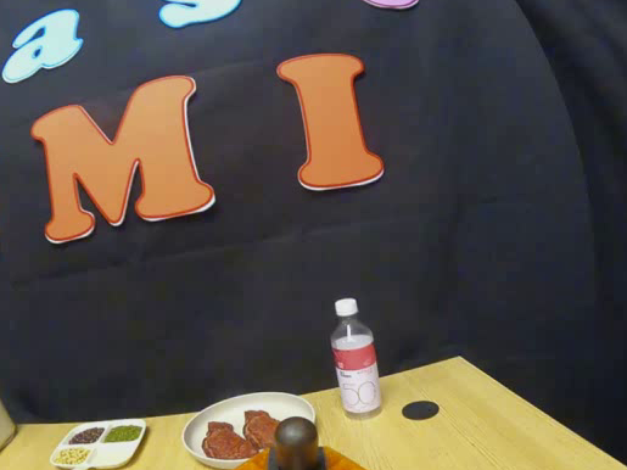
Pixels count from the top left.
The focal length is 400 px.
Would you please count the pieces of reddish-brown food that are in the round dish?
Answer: Two pieces
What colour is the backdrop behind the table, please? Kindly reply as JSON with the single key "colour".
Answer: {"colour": "black"}
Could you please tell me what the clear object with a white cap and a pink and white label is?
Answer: A plastic bottle
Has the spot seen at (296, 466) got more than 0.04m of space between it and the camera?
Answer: Yes.
